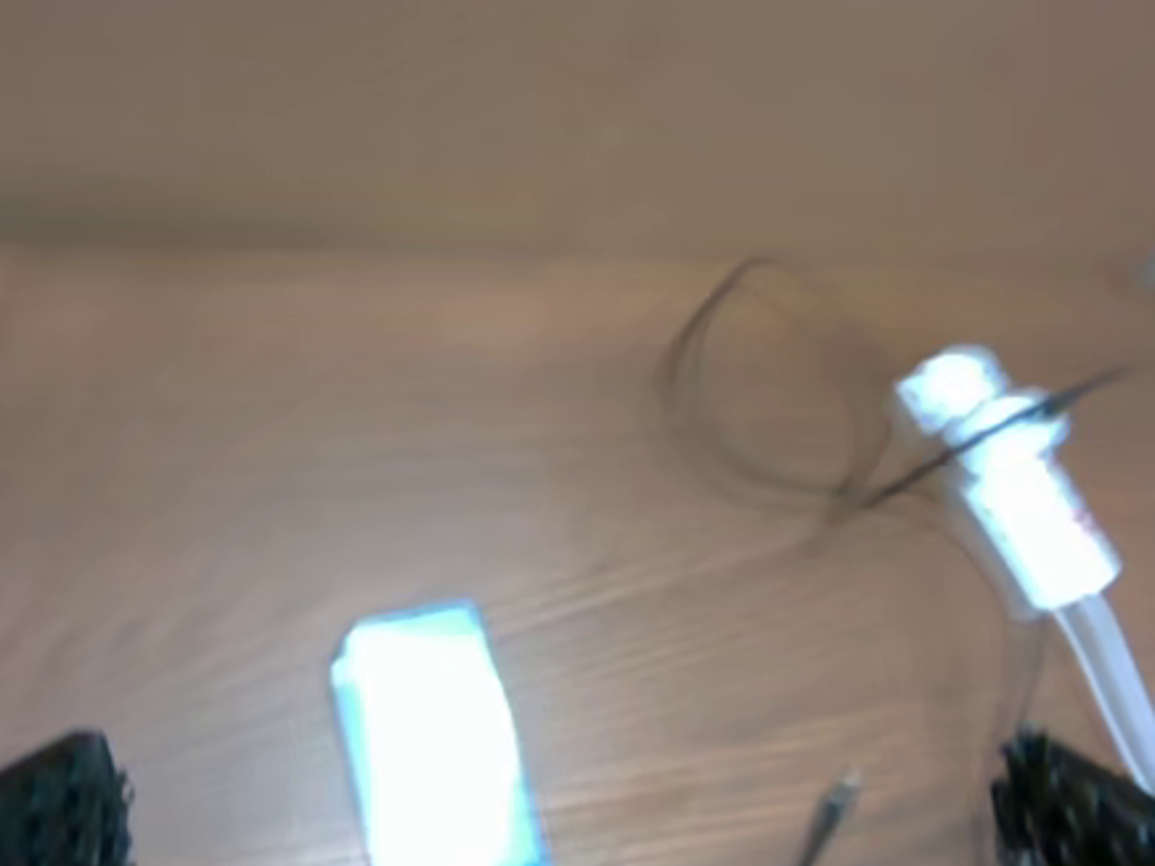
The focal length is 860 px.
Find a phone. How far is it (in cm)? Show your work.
Pixel: (454, 838)
Edge pixels: (358, 797), (518, 757)
Span in pixels = √((518 - 358)² + (797 - 757)²) = 165 px
Real span ≈ 8.6 cm
Distance = focal length × real span / span in pixels = 860 × 8.6 / 165 = 44.8 cm
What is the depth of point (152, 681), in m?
0.441
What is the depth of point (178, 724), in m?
0.434
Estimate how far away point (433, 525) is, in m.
0.532
